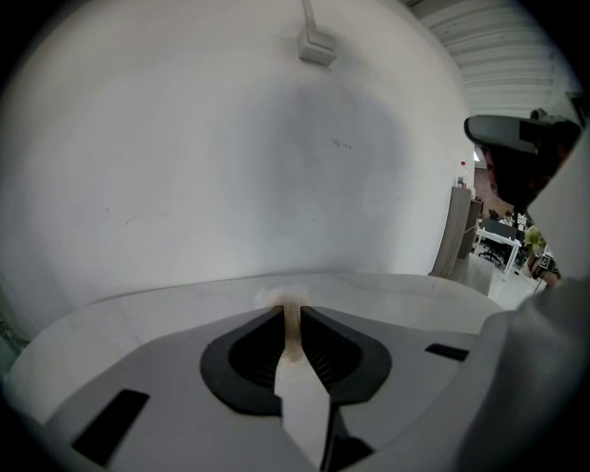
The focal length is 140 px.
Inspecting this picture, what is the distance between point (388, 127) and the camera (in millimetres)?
349

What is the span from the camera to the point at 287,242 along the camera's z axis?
360 millimetres

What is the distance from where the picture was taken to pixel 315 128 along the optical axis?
0.291m

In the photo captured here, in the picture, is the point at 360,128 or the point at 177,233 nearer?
the point at 177,233

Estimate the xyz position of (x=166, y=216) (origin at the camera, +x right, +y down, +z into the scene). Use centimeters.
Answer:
(-27.8, -4.2, 24.8)

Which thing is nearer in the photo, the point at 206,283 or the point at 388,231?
the point at 206,283

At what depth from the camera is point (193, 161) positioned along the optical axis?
0.235 meters

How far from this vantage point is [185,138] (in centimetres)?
21.3

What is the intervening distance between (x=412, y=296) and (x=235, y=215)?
0.439m

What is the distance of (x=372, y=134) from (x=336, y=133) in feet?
0.423

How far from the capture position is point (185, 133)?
0.685ft

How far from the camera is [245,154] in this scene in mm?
266

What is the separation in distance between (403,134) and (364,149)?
22.2cm

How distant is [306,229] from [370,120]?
37.1 centimetres

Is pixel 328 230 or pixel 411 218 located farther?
pixel 411 218

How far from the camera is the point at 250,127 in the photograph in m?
0.249

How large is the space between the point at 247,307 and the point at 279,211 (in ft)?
0.714

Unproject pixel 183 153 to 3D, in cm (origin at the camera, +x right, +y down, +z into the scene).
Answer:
(-22.3, -16.6, 22.3)

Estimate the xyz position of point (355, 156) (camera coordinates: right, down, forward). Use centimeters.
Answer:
(16.3, -21.4, 34.6)

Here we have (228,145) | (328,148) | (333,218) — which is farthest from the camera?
(333,218)

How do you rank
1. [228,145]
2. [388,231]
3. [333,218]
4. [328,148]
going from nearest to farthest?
[228,145]
[328,148]
[333,218]
[388,231]

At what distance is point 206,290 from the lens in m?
0.299

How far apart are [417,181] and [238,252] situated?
69.7 centimetres
